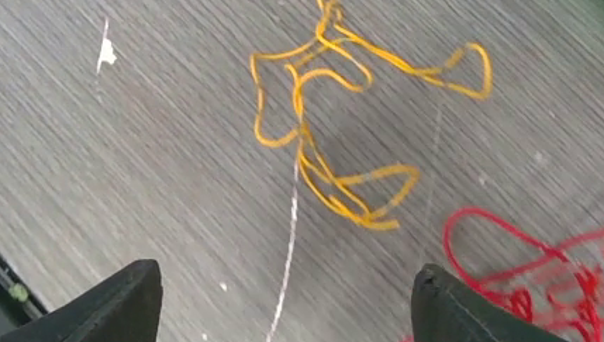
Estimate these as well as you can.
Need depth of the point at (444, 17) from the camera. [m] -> 0.244 meters
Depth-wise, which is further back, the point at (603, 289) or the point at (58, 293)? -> The point at (58, 293)
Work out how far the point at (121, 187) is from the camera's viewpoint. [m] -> 0.263 meters
